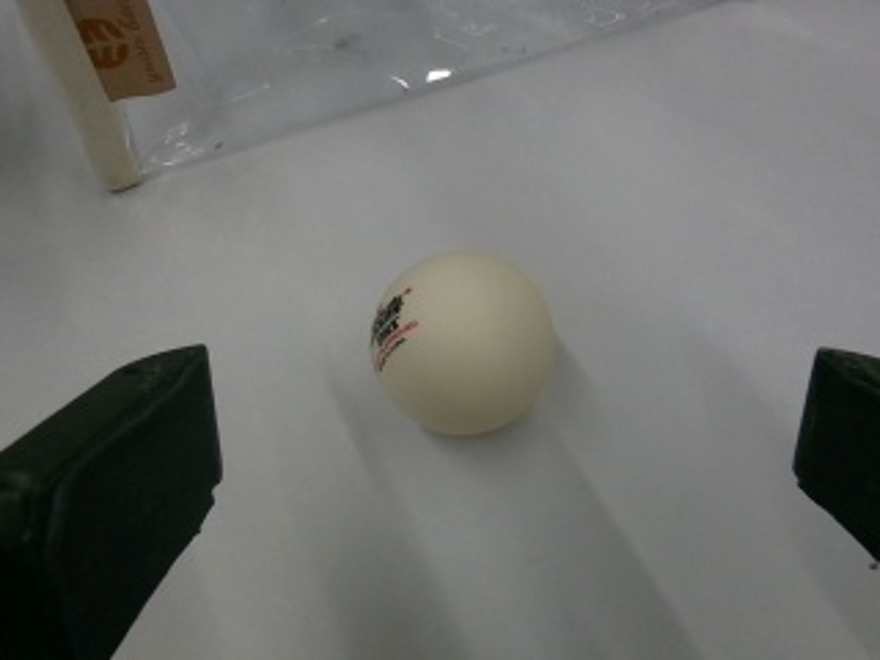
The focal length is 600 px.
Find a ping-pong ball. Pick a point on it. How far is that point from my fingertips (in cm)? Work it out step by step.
Where the fingertips would meet: at (502, 364), depth ≈ 11.2 cm
Ping-pong ball: at (463, 325), depth ≈ 11.3 cm
Ahead = object depth − fingertip depth = 11.3 − 11.2 = 0.1 cm
Right of the fingertips ≈ -0.7 cm
Down from the fingertips ≈ -0.7 cm
Total distance = √(ahead² + right² + down²) = √(0.1² + (-0.7)² + (-0.7)²) = 1.0 cm
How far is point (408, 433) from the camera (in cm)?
14.1
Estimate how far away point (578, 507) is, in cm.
13.2
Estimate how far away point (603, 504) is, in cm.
13.2
